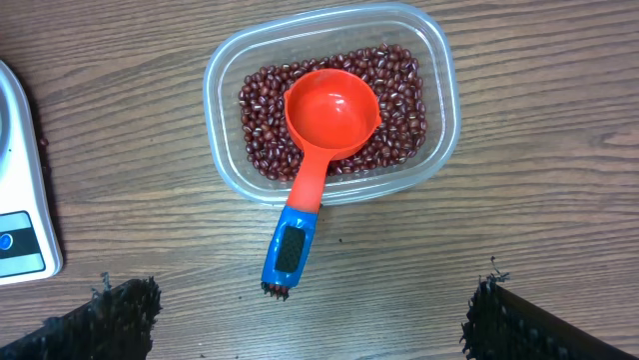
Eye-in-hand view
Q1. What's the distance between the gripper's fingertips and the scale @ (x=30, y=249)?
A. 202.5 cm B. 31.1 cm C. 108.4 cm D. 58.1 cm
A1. B

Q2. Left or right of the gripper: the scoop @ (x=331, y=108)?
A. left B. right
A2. B

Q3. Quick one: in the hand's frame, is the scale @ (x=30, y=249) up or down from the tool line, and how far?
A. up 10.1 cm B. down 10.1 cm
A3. B

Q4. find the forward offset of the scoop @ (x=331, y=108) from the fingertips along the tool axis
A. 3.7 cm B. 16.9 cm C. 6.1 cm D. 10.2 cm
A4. B

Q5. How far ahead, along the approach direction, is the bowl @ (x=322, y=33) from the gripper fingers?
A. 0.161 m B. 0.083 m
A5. A

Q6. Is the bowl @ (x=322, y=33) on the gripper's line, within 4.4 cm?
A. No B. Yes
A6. A

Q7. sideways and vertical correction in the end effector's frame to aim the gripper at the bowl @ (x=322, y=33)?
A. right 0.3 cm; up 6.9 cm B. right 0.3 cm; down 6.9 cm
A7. A

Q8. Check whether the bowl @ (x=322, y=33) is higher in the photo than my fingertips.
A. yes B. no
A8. A

